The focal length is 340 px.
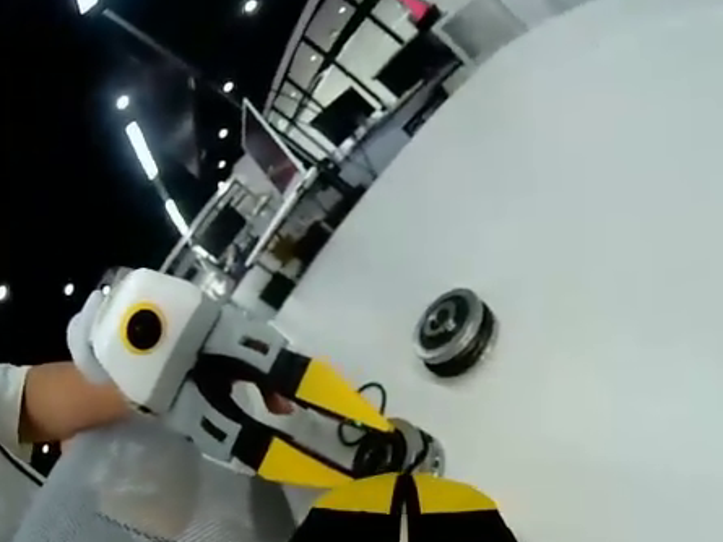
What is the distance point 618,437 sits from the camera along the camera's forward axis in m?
0.07

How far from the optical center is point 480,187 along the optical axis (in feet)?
0.93

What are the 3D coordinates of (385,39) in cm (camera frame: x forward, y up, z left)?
(300.8, 243.8, -17.1)

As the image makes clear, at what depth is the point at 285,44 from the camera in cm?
347.8

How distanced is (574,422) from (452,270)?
5.72 inches

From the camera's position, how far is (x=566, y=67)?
0.33 metres

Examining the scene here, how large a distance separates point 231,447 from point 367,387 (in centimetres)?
9.8

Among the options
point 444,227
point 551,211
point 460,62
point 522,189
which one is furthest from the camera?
point 460,62

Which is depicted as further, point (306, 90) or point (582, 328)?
point (306, 90)

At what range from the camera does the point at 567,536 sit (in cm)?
6.5

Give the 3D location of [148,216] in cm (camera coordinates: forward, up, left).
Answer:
(397.7, 79.4, 288.6)

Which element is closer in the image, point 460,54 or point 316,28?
point 460,54

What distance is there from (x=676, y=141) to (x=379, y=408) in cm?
23.6

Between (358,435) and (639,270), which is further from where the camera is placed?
(358,435)

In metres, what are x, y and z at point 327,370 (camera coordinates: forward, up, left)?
(0.155, -0.046, 0.016)

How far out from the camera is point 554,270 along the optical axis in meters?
0.15

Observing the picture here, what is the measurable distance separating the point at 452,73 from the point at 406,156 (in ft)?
5.87

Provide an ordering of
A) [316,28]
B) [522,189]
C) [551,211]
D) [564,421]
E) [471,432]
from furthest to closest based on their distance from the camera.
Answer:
[316,28]
[522,189]
[551,211]
[471,432]
[564,421]

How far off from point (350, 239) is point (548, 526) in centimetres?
48.7

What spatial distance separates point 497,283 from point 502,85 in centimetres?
48.5

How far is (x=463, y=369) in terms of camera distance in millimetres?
152

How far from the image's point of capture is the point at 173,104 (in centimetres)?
64.2

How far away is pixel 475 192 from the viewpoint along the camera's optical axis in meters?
0.28
